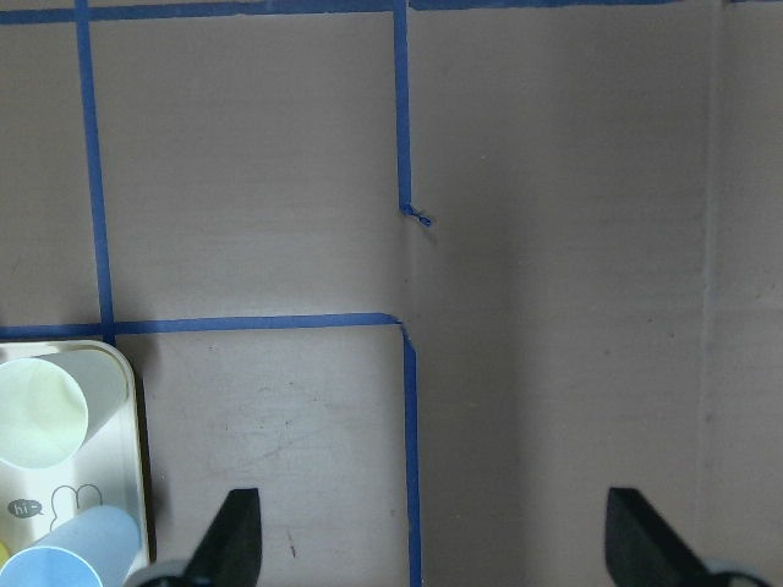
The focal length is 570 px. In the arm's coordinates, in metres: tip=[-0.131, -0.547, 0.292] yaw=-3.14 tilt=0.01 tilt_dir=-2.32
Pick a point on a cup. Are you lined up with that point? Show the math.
Cup: at (58, 398)
Going straight down, the gripper lands at: (408, 330)
Error right in the picture: about -0.281 m
Error up in the picture: about -0.053 m
Picture right, in the arm's axes = (cos(yaw), sin(yaw)) = (cos(-3.14), sin(-3.14)) = (-1.000, -0.002)
Picture up, in the arm's axes = (-sin(yaw), cos(yaw)) = (0.002, -1.000)
Move = error right * picture right + error up * picture up = -0.281 * (-1.000, -0.002) + (-0.053) * (0.002, -1.000) = (0.281, 0.054) m
Goal = tip + move = (-0.131, -0.547) + (0.281, 0.054) = (0.150, -0.493) m
Distance to move = sqrt(0.281^2 + 0.054^2) = 0.286 m
Lined up (within 0.02 m)? 0.286 >= 0.02, so no
